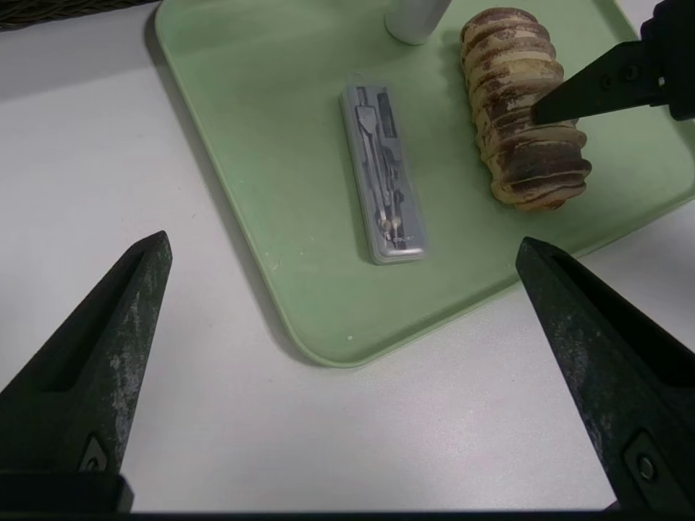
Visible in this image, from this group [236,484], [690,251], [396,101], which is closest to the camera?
[236,484]

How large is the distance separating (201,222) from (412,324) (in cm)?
14.0

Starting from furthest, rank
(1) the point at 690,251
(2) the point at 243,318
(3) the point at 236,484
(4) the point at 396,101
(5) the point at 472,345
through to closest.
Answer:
1. (1) the point at 690,251
2. (4) the point at 396,101
3. (5) the point at 472,345
4. (2) the point at 243,318
5. (3) the point at 236,484

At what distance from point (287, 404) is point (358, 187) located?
0.451ft

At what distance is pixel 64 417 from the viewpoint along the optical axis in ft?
0.212

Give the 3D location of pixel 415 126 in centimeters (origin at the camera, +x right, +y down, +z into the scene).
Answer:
(4.7, -9.3, 33.0)

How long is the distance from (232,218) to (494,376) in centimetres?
18.7

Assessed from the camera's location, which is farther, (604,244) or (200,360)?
(604,244)

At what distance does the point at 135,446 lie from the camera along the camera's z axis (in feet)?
0.735

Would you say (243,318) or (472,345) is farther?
(472,345)

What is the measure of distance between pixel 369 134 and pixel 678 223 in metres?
0.258

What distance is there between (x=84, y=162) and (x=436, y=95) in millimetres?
240

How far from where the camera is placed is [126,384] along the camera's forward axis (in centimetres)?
8.7

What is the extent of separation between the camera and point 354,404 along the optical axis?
0.866 feet

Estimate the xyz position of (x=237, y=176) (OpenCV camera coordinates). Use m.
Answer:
(-0.067, -0.051, 0.279)

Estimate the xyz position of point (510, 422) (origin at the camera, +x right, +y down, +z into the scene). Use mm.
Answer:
(98, 98, 290)

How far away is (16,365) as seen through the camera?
218 mm

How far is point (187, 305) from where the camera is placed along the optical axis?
25.1cm

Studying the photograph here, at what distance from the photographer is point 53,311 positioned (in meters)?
0.230

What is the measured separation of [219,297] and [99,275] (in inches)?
2.59

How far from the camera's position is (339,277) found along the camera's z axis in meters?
0.281

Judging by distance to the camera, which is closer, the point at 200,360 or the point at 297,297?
the point at 200,360

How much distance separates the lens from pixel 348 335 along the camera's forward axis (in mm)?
272
